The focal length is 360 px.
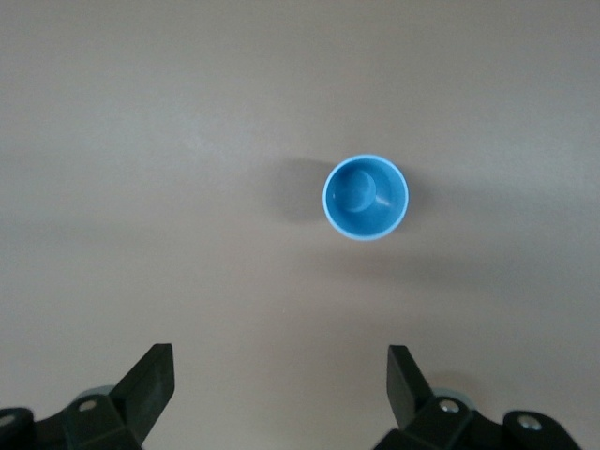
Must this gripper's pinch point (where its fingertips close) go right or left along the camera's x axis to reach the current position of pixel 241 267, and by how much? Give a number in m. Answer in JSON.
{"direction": "left", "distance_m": 0.070}

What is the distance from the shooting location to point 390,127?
0.44m

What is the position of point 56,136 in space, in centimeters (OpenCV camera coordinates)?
(-31.2, -11.7, 45.6)

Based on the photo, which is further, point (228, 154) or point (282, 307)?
point (282, 307)

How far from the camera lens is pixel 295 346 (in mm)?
492

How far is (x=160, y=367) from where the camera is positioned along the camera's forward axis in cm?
13.8

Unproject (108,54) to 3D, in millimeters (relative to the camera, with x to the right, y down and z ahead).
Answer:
(-237, -212, 438)

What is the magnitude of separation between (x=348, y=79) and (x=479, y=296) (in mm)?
324

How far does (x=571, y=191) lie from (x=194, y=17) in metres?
0.51

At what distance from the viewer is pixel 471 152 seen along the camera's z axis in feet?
1.46

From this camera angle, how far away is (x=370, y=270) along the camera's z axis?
472 millimetres

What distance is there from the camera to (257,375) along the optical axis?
50.0 cm

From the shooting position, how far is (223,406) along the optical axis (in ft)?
1.67

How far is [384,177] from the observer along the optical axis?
1.316 feet

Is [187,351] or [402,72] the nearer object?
[402,72]

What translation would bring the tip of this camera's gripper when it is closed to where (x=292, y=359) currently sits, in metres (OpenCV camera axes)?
(-0.003, 0.116, 0.331)

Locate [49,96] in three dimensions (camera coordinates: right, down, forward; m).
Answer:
(-0.315, -0.165, 0.448)

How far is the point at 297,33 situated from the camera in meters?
0.43

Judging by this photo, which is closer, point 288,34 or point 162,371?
point 162,371

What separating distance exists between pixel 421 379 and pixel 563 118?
45.4 centimetres

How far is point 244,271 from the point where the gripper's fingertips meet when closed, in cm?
31.9

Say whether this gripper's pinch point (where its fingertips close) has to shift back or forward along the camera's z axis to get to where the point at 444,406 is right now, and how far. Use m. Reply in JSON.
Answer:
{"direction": "back", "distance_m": 0.061}

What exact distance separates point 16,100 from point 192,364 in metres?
0.41

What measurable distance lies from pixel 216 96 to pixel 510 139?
36.3 cm

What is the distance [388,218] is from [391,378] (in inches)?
10.23
